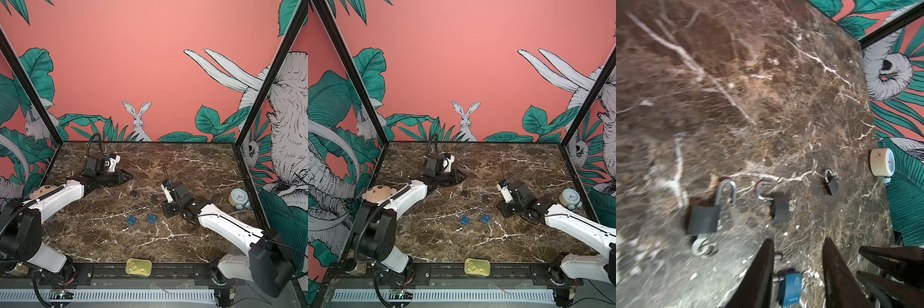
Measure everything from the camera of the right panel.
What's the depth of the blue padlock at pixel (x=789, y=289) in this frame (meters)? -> 0.258 m.
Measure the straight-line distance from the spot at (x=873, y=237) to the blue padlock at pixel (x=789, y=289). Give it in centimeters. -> 35.9 cm.
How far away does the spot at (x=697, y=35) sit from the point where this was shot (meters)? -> 0.233 m.
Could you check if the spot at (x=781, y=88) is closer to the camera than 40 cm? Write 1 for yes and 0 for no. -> 1
